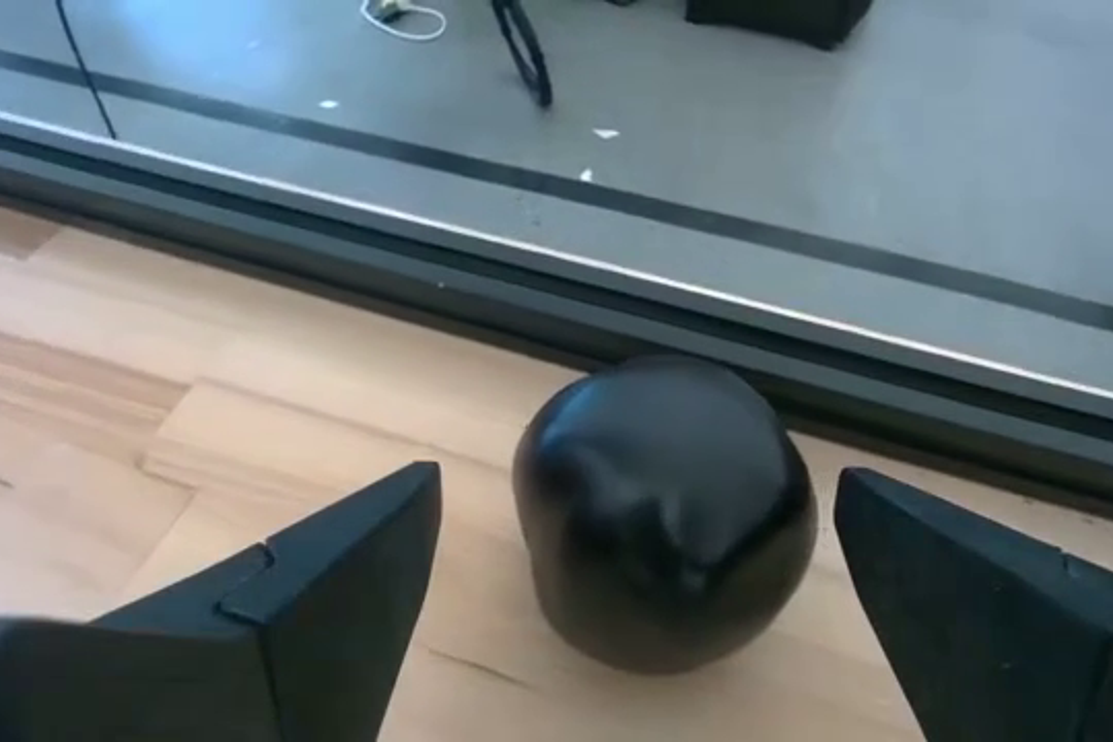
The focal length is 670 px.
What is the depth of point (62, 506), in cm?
15.6
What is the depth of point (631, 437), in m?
0.116
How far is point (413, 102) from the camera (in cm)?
93.4
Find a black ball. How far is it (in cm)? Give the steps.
Location: (660, 475)
Endpoints: (632, 361), (703, 662)
Span in the image = √((703 − 632)² + (662 − 361)²) = 309 px
Actual span ≈ 5.5 cm
Depth = focal length × actual span / span in the image = 670 × 5.5 / 309 = 11.9 cm
